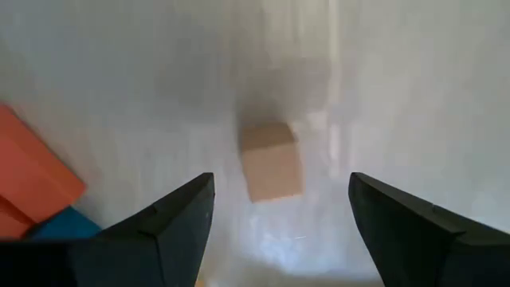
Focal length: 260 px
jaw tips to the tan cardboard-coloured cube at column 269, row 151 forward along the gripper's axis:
0.8 in
